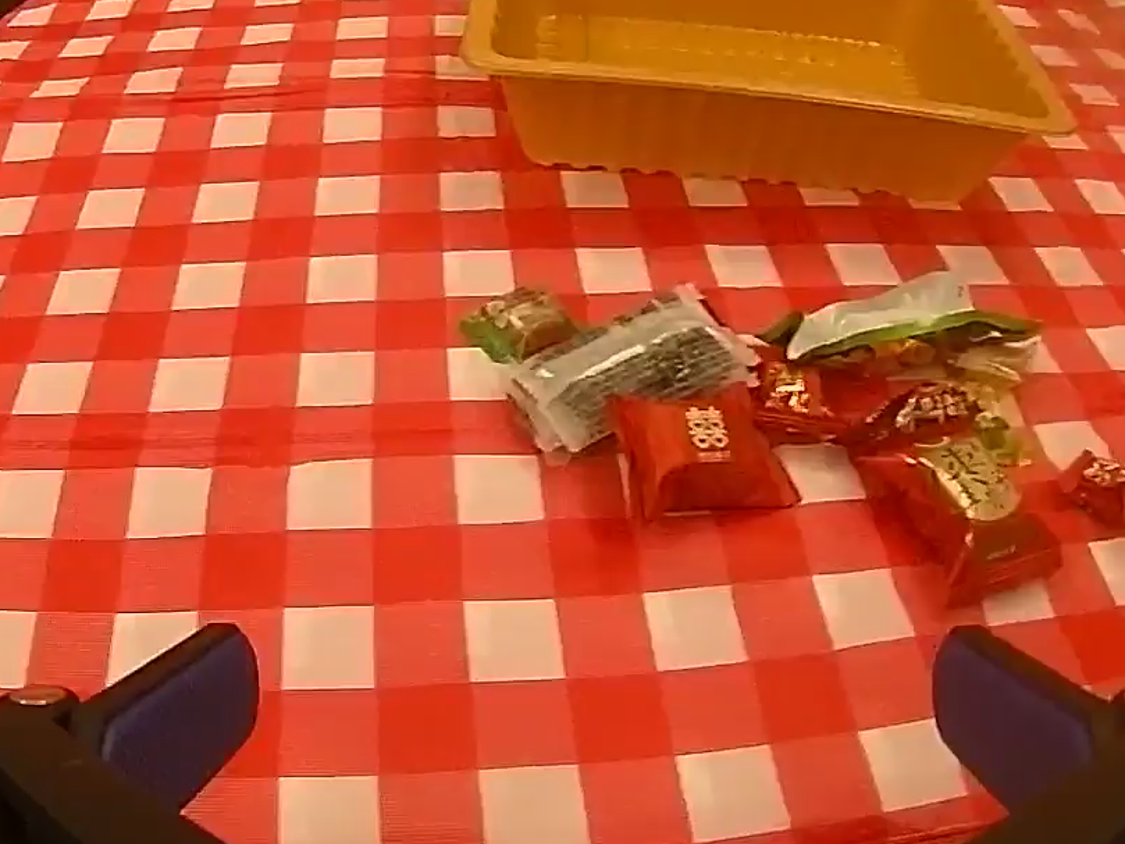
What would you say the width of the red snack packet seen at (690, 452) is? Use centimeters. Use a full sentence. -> For the red snack packet seen at (690, 452), the width is 3.6 cm.
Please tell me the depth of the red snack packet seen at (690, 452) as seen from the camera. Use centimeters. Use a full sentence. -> Judging by eye, the red snack packet seen at (690, 452) is 32.2 cm from the camera.
